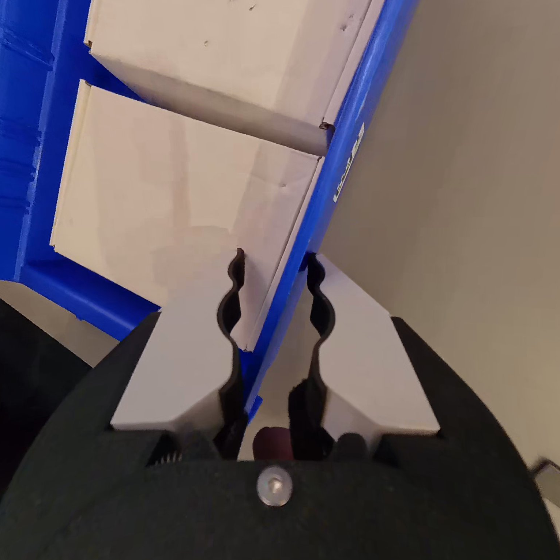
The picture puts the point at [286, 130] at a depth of 13 centimeters.
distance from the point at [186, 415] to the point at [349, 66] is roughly 13 centimeters
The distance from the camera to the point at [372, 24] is 11 centimeters.
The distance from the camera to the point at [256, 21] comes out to 12 centimeters.
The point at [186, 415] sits 6 centimeters from the camera.
